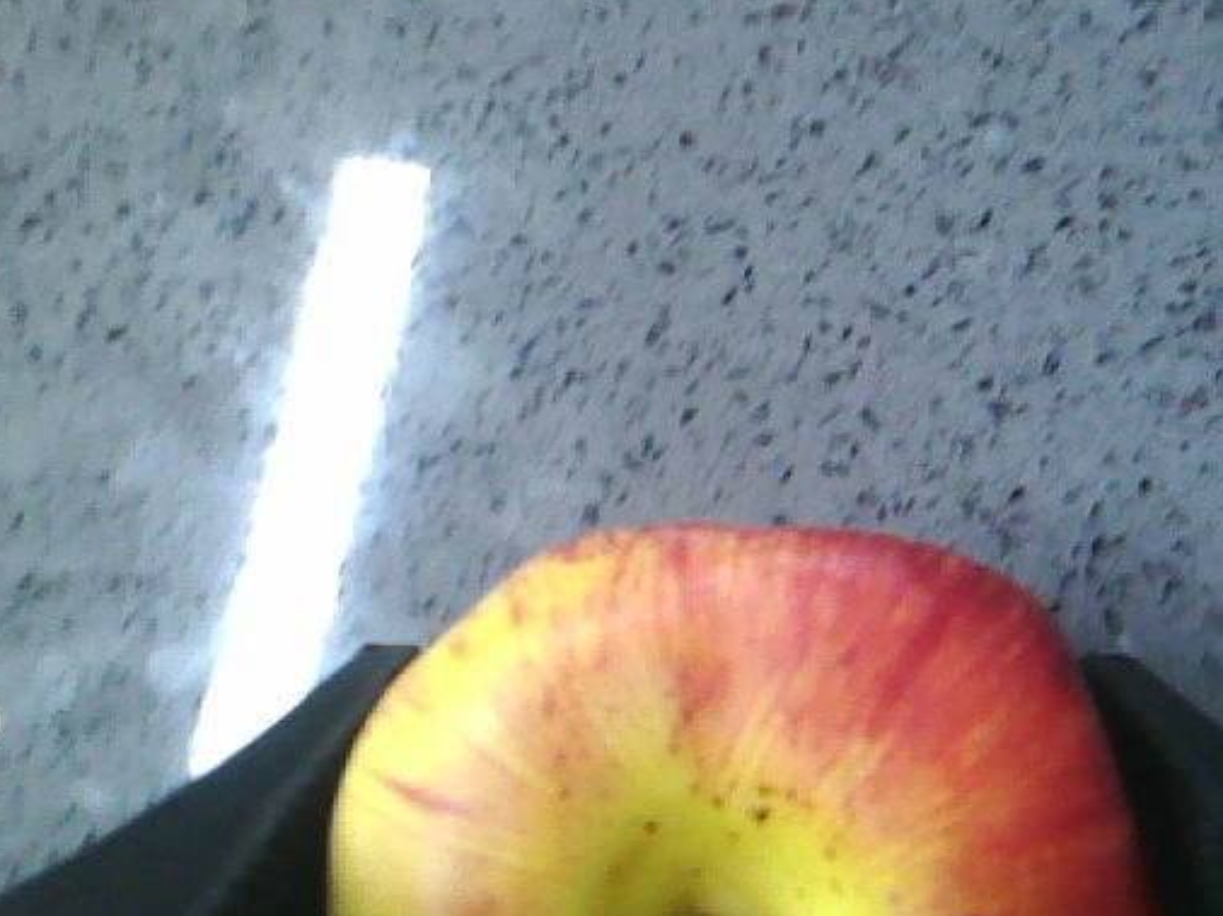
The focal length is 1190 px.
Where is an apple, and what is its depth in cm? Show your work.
Position in the image: (728, 791)
Edges: (342, 791), (1120, 791)
Apparent size = 1120 - 342 = 778 px
Physical size ≈ 6.2 cm
Distance from the camera = focal length * physical size / apparent size = 1190 * 6.2 / 778 = 9.5 cm
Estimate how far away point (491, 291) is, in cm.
16.5
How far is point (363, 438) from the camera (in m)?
0.164
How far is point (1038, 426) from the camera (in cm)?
15.3
